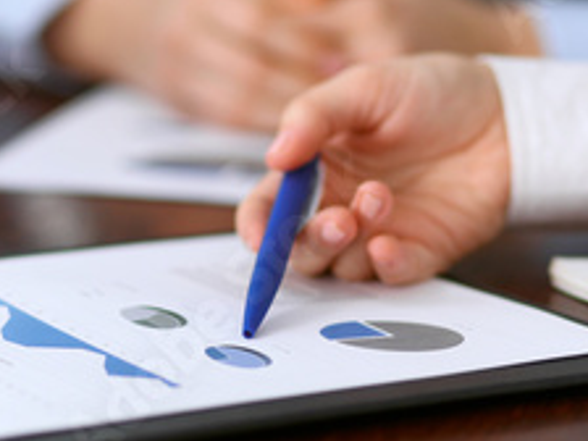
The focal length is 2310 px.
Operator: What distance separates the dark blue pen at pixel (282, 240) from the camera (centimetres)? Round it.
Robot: 104 centimetres
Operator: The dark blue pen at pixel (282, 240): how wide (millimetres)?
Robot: 13 millimetres
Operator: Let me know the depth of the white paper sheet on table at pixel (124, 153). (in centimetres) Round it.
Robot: 138 centimetres
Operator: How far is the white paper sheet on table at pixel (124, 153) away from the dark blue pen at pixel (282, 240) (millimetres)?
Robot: 362 millimetres
